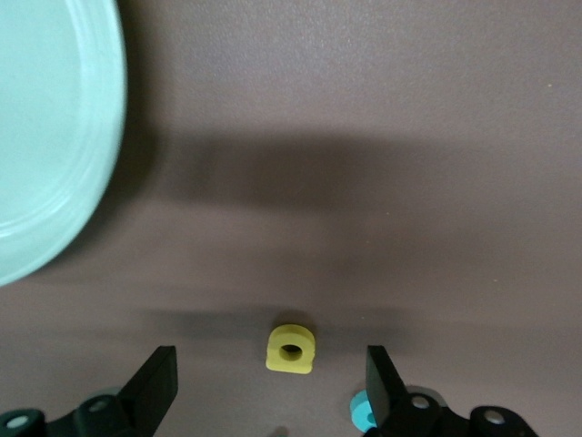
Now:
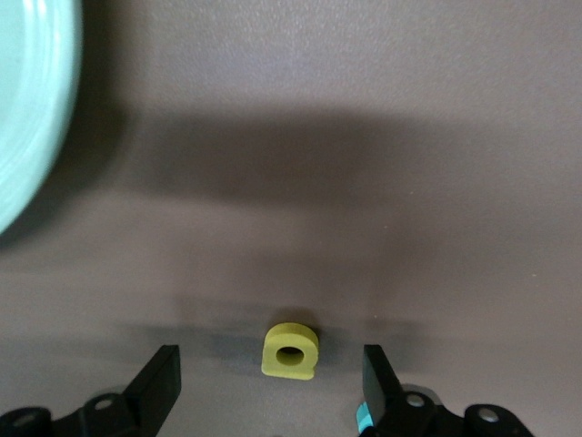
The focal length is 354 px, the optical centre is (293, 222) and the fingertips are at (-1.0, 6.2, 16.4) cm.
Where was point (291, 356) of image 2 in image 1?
[291, 353]
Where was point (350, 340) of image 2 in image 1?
[345, 332]
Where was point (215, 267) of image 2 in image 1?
[229, 270]
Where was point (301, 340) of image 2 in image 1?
[300, 339]
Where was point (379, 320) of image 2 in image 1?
[371, 315]
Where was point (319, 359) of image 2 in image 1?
[316, 354]
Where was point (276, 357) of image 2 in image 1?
[279, 353]
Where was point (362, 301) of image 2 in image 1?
[354, 299]
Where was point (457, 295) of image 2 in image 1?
[439, 291]
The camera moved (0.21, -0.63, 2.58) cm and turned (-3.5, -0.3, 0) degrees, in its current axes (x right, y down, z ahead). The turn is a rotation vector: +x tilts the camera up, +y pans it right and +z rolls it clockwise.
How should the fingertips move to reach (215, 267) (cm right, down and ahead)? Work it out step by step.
In image 1: (229, 270)
Lens distortion: small
With the camera's turn undone = (229, 270) rotated by (3.5, 0.3, 0) degrees = (231, 248)
Disparity in y = 248 - 267 = -19 px
Pixels from centre = 248 - 222 = 26 px
Depth = (focal length * move down - pixels from centre * move ahead) / disparity = (354 * (-0.63) - 26 * 2.58) / (-19) = (-223.02 - 67.08) / (-19) = -290.1 / (-19) = 15.3 cm
Right of the camera = (x - centre x) * depth / focal length = (215 - 293) * 15.3 / 354 = -3.4 cm
Down from the camera = (y - centre y) * depth / focal length = (267 - 222) * 15.3 / 354 = 1.9 cm
From the fingertips = (right, down, depth) - fingertips = (-3.4, 1.9, 15.3) - (-1.0, 6.2, 16.4) = (-2.4, -4.3, -1.1) cm
Between the fingers? no
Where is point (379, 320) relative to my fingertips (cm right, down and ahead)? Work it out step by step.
In image 1: (371, 315)
Lens distortion: small
With the camera's turn undone = (371, 315) rotated by (3.5, 0.3, 0) degrees = (372, 292)
Disparity in y = 292 - 320 = -28 px
Pixels from centre = 292 - 222 = 70 px
Depth = (focal length * move down - pixels from centre * move ahead) / disparity = (354 * (-0.63) - 70 * 2.58) / (-28) = (-223.02 - 180.6) / (-28) = -403.62 / (-28) = 14.4 cm
Right of the camera = (x - centre x) * depth / focal length = (379 - 293) * 14.4 / 354 = 3.5 cm
Down from the camera = (y - centre y) * depth / focal length = (320 - 222) * 14.4 / 354 = 4.0 cm
From the fingertips = (right, down, depth) - fingertips = (3.5, 4.0, 14.4) - (-1.0, 6.2, 16.4) = (4.5, -2.2, -2.0) cm
Between the fingers? no
